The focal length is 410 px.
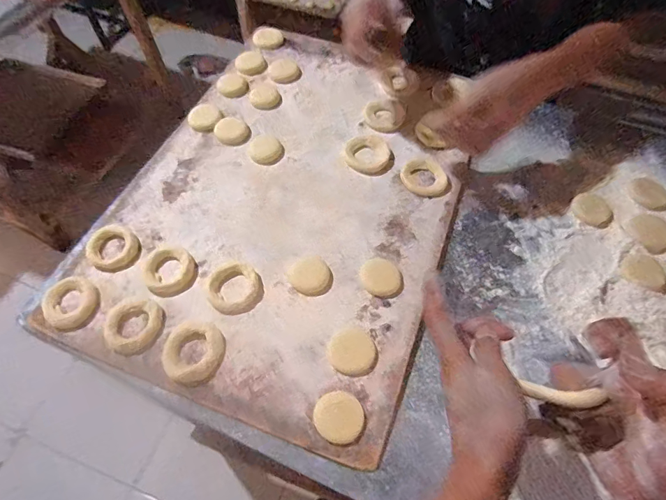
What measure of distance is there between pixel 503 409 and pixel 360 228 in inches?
12.12

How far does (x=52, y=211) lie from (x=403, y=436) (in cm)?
163.1

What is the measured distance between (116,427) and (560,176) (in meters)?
1.479

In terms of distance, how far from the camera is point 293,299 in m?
0.486

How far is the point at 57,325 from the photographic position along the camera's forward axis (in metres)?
0.464

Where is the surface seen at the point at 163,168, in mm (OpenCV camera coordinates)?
(-245, -118, 589)

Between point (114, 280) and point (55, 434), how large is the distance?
1212 millimetres

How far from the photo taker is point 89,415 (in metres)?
1.374

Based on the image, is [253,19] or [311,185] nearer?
[311,185]

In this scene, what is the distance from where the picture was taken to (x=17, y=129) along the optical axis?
147.4 centimetres

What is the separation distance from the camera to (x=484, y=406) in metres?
0.279

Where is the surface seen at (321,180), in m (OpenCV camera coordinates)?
(-0.016, -0.098, 0.574)

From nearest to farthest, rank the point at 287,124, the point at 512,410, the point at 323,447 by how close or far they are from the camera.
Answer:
1. the point at 512,410
2. the point at 323,447
3. the point at 287,124

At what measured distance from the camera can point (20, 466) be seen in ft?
4.200

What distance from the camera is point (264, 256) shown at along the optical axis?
0.511 m

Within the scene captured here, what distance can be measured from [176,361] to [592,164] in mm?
629

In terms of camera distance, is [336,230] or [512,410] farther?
[336,230]

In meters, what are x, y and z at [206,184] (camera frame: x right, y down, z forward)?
(-0.176, -0.092, 0.566)

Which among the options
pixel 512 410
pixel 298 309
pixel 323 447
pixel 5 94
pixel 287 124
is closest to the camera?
pixel 512 410

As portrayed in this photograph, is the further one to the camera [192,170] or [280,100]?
[280,100]

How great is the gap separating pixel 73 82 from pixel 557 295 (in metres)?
1.960

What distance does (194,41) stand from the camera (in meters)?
2.439

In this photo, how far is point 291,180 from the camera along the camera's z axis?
1.867 ft
